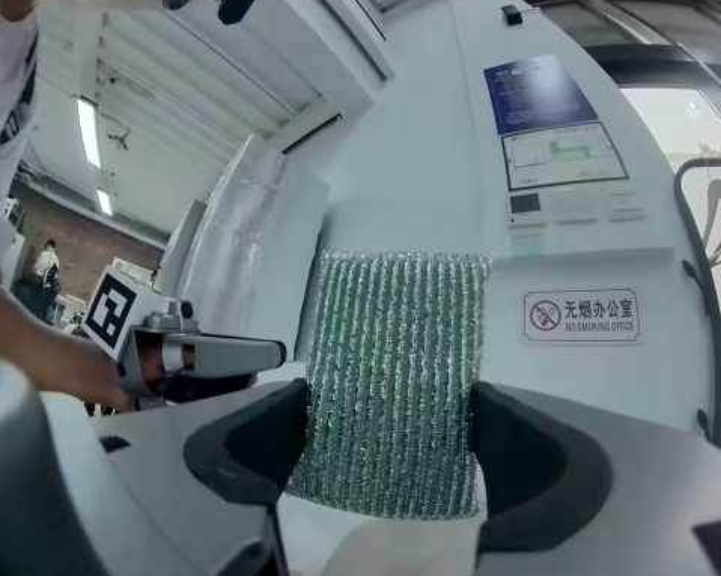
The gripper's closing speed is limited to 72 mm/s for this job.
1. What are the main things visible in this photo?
A green and silver striped scrubbing pad, gripper jaws, a hand-held device with a black-and-white square marker, a white wall with signs, ceiling lights and a person in the background.
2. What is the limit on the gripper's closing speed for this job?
The closing speed is limited to 72 mm/s.
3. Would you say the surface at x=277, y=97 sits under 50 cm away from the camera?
No.
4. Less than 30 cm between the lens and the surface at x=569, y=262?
No.
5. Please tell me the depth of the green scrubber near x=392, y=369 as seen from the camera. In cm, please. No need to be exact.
9
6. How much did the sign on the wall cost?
Can't tell from the photo
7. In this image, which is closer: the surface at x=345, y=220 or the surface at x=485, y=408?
surface at x=485, y=408
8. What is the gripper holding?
A green and silver scrubbing pad
